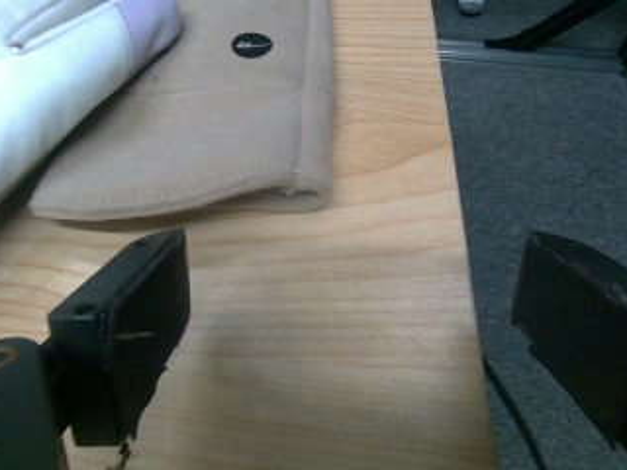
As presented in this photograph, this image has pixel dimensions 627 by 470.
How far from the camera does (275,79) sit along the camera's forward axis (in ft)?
0.478

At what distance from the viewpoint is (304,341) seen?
0.107 metres

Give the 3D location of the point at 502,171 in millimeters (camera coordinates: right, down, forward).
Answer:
(405, -137, 915)

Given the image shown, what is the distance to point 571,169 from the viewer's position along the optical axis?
3.024 feet

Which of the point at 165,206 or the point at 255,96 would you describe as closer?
the point at 165,206

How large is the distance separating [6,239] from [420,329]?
0.398 feet

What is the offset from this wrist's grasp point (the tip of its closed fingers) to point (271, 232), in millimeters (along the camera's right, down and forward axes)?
(-20, -7, 12)

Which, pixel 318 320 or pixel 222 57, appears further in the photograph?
pixel 222 57

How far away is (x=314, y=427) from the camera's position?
0.316 feet

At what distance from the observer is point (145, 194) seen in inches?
4.78

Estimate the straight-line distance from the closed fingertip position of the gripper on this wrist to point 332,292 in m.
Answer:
0.010

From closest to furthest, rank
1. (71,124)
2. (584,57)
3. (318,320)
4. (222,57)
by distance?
(318,320), (71,124), (222,57), (584,57)

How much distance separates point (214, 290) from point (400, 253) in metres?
0.053

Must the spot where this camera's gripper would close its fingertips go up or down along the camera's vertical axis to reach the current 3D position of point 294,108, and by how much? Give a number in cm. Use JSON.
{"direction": "up", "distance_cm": 4.8}

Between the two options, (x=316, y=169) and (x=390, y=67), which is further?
(x=390, y=67)

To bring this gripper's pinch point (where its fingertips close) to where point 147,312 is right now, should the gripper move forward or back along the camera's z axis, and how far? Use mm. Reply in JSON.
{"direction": "back", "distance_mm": 40}

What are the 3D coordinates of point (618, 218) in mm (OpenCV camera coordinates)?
(613, -34, 858)

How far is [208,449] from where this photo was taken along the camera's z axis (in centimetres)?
9.4

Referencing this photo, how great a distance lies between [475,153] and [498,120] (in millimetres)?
132

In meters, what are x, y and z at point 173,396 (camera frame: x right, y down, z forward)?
(-0.033, 0.038, 0.100)

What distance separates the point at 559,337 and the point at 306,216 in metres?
0.071

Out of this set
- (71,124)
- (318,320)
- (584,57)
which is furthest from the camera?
(584,57)

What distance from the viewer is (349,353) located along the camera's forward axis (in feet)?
0.346

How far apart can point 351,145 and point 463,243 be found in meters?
0.049

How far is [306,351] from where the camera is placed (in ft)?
0.347

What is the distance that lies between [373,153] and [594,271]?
0.267ft

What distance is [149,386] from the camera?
0.072 m
